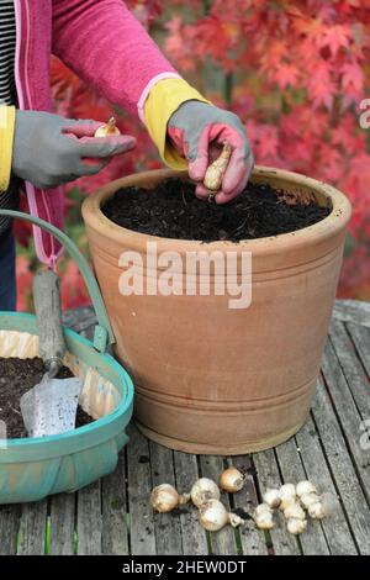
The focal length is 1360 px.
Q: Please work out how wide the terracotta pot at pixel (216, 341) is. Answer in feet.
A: 1.1 ft
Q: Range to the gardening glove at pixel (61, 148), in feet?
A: 5.8 ft
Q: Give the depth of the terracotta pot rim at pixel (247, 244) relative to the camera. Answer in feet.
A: 5.8 ft
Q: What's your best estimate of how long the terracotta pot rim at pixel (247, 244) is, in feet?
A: 1.2 ft
